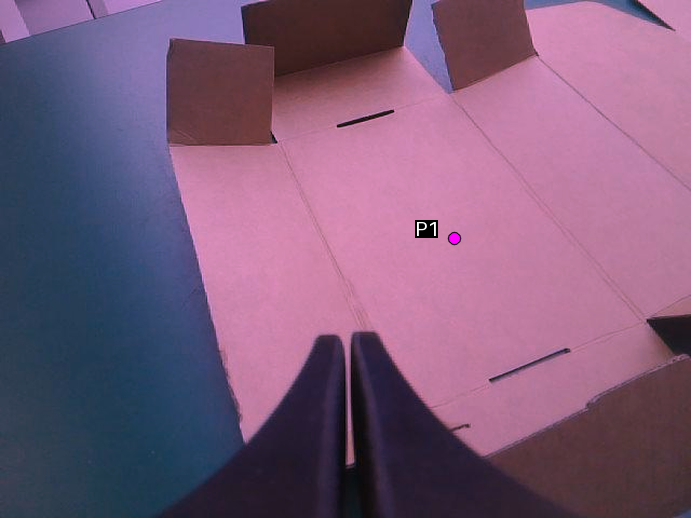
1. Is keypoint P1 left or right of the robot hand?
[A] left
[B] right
[B]
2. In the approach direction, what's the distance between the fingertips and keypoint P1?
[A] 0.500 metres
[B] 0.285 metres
[B]
